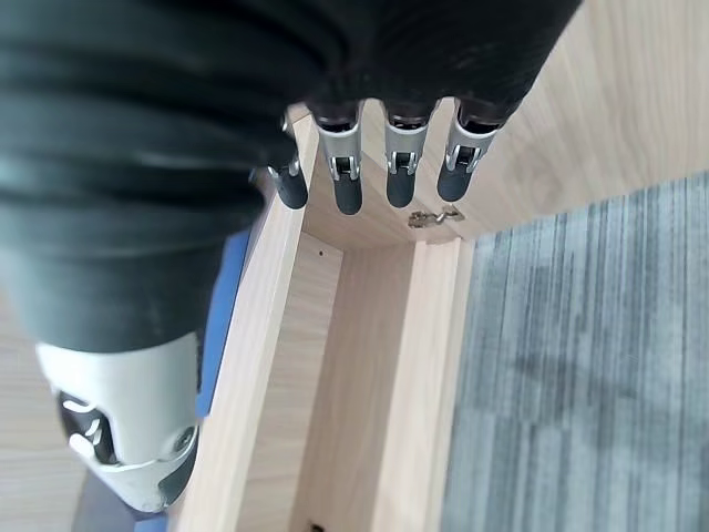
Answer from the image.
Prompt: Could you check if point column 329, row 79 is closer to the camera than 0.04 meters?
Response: no

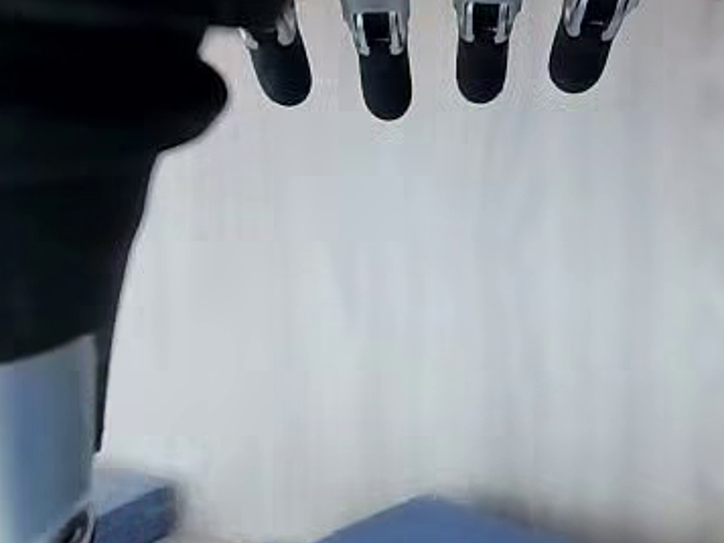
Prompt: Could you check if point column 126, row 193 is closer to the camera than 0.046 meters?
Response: no

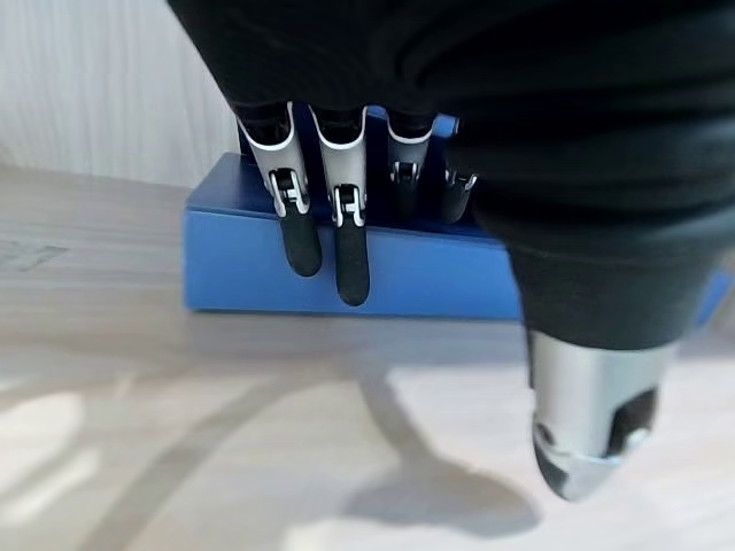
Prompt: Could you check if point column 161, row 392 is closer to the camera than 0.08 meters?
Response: no

